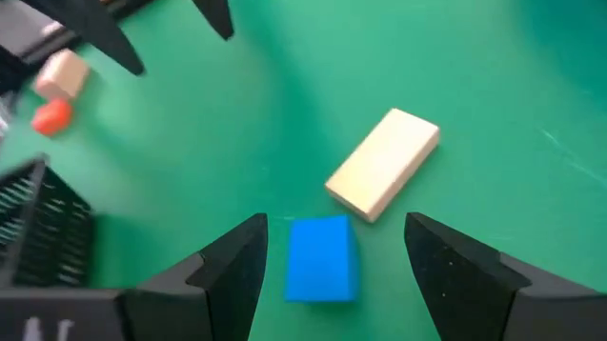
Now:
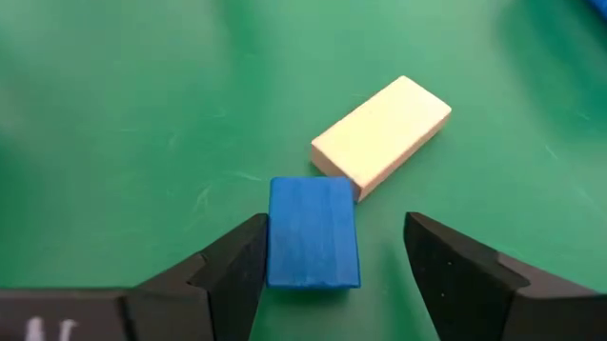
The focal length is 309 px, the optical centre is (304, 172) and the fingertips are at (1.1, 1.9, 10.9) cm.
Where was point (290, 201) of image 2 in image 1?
[303, 238]
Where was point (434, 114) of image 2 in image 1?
[422, 136]
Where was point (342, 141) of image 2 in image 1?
[347, 178]
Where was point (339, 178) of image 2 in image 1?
[339, 215]
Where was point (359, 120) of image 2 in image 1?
[360, 157]
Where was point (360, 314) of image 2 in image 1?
[379, 316]
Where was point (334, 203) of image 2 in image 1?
[335, 236]
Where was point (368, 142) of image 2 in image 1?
[368, 174]
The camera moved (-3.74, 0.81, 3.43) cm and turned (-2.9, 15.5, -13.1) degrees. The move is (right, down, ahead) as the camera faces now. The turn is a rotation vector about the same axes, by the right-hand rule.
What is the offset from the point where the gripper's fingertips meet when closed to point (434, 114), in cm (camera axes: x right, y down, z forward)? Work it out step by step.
In image 1: (422, 136)
Lens distortion: small
With the camera's turn undone = (422, 136) rotated by (2.9, -15.5, 13.1) degrees = (341, 140)
Disparity in x = 341 - 434 = -93 px
Pixels from centre = 341 - 304 = 37 px
Depth = (focal length × move right - pixels from centre × move ahead) / disparity = (309 × (-3.74) - 37 × 3.43) / (-93) = (-1155.66 - 126.91) / (-93) = -1282.57 / (-93) = 13.8 cm
Right of the camera = (x - centre x) × depth / focal length = (434 - 304) × 13.8 / 309 = 5.8 cm
Down from the camera = (y - centre y) × depth / focal length = (114 - 172) × 13.8 / 309 = -2.6 cm
From the fingertips = (right, down, depth) - fingertips = (5.8, -2.6, 13.8) - (1.1, 1.9, 10.9) = (4.7, -4.5, 2.9) cm
Between the fingers? no
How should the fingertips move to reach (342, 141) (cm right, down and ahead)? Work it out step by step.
In image 1: (347, 178)
Lens distortion: small
With the camera's turn undone = (347, 178) rotated by (2.9, -15.5, 13.1) degrees = (263, 162)
Disparity in x = 263 - 342 = -79 px
Pixels from centre = 263 - 304 = -41 px
Depth = (focal length × move right - pixels from centre × move ahead) / disparity = (309 × (-3.74) - (-41) × 3.43) / (-79) = (-1155.66 - (-140.63)) / (-79) = -1015.03 / (-79) = 12.8 cm
Right of the camera = (x - centre x) × depth / focal length = (342 - 304) × 12.8 / 309 = 1.6 cm
Down from the camera = (y - centre y) × depth / focal length = (141 - 172) × 12.8 / 309 = -1.3 cm
From the fingertips = (right, down, depth) - fingertips = (1.6, -1.3, 12.8) - (1.1, 1.9, 10.9) = (0.5, -3.2, 1.9) cm
Between the fingers? no
